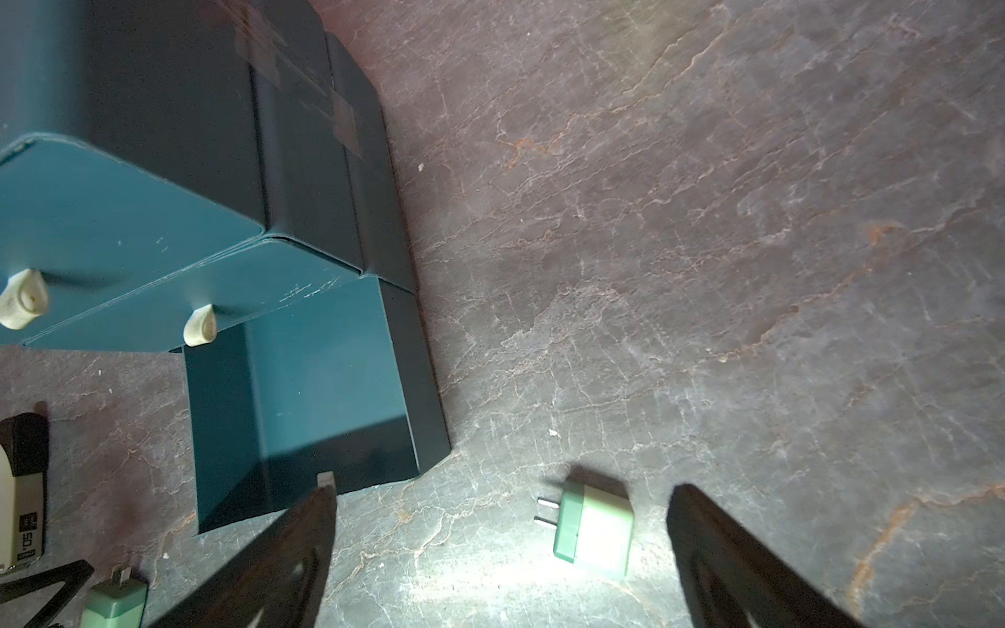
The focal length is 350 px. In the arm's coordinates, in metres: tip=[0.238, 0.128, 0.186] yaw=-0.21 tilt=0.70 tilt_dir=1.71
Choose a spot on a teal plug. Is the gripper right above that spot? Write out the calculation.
Teal plug: at (594, 526)
Where the gripper would land: (564, 427)
Offset right in the picture ≈ 0.020 m
Offset up in the picture ≈ -0.053 m
Picture right, in the arm's axes = (cos(yaw), sin(yaw)) = (cos(-0.21), sin(-0.21)) = (0.978, -0.208)
Picture up, in the arm's axes = (-sin(yaw), cos(yaw)) = (0.208, 0.978)
Move = offset right × picture right + offset up × picture up = 0.020 × (0.978, -0.208) + (-0.053) × (0.208, 0.978) = (0.009, -0.056) m
Target = tip + move = (0.238, 0.128) + (0.009, -0.056) = (0.247, 0.072) m
Distance to move = √(0.009² + (-0.056)²) = 0.057 m
Lined up (within 0.02 m)? 0.057 ≥ 0.02, so no
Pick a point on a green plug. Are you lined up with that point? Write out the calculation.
Green plug: at (116, 598)
Where the gripper would land: (564, 427)
Offset right in the picture ≈ -0.396 m
Offset up in the picture ≈ -0.149 m
Picture right, in the arm's axes = (cos(yaw), sin(yaw)) = (cos(-0.21), sin(-0.21)) = (0.978, -0.208)
Picture up, in the arm's axes = (-sin(yaw), cos(yaw)) = (0.208, 0.978)
Move = offset right × picture right + offset up × picture up = -0.396 × (0.978, -0.208) + (-0.149) × (0.208, 0.978) = (-0.418, -0.063) m
Target = tip + move = (0.238, 0.128) + (-0.418, -0.063) = (-0.180, 0.065) m
Distance to move = √((-0.418)² + (-0.063)²) = 0.423 m
Lined up (within 0.02 m)? 0.423 ≥ 0.02, so no
